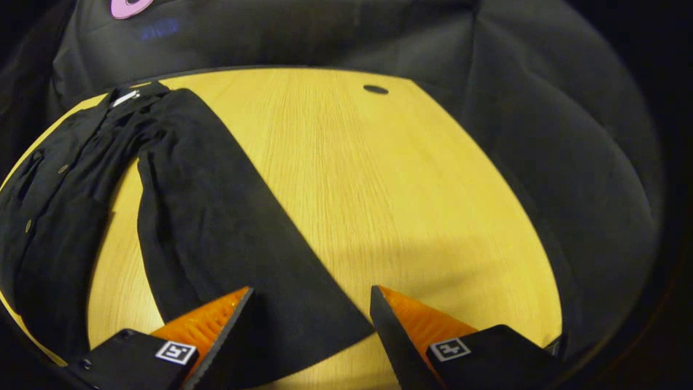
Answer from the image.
1. What's the straight distance from the sleeve located at (x=212, y=219) over to the table located at (x=402, y=175)? Roughly is fine.
About 0.20 m, straight-line.
2. Which is at a greater distance from the camera, the sleeve located at (x=212, y=219) or the table located at (x=402, y=175)?
The farther one is the table.
3. Find the depth of the spot at (x=185, y=170). Roughly is fine.
About 0.21 m from the camera.
4. Judging from the image, how far is the spot at (x=185, y=170) from the spot at (x=394, y=214)? Roughly is fine.
Approximately 0.22 m.
